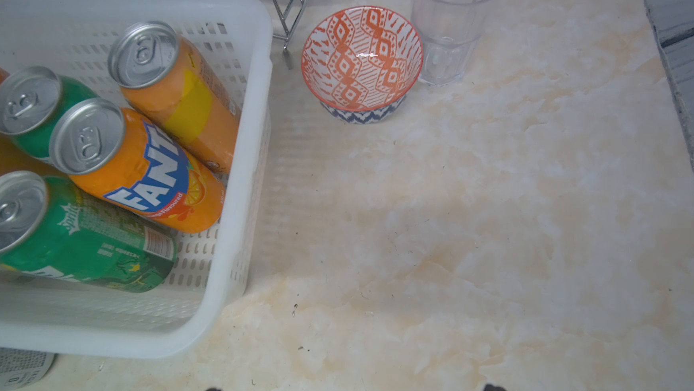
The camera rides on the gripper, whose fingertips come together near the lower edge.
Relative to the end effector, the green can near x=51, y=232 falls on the left.
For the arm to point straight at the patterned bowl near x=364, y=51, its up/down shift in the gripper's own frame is 12.6 centimetres up.
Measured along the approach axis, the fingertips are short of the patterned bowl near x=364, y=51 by 28.3 centimetres.
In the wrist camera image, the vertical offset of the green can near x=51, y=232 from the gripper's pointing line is 1.6 centimetres up.
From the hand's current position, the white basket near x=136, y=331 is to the left.
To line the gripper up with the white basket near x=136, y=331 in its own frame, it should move 13.3 centimetres left and 3.1 centimetres down.
